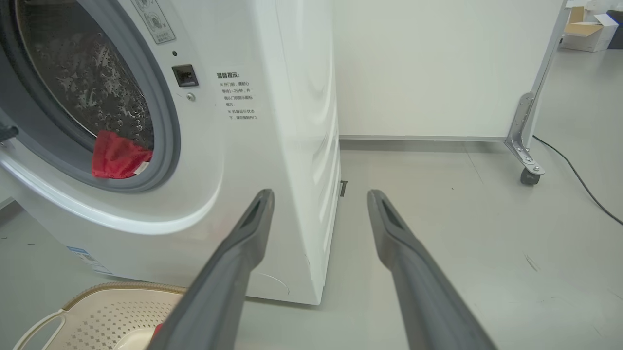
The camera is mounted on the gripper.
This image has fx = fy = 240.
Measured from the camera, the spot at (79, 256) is 52.2 centimetres away.
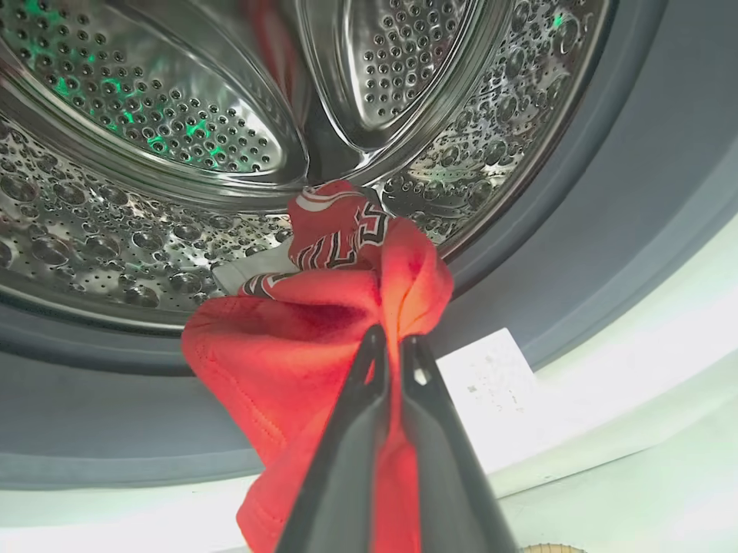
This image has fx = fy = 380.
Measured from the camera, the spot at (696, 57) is 8.5 centimetres away.
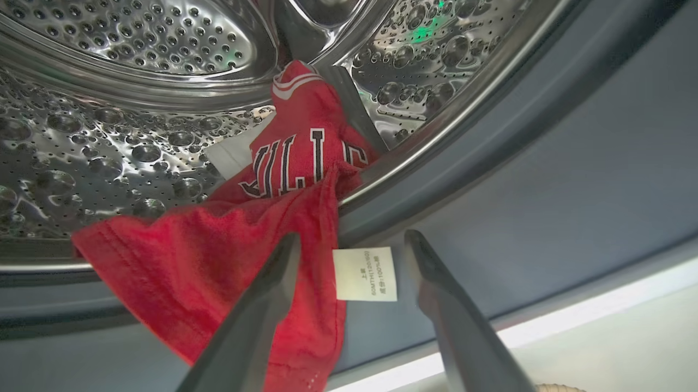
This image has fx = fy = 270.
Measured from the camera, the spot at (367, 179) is 14.7 centimetres away.
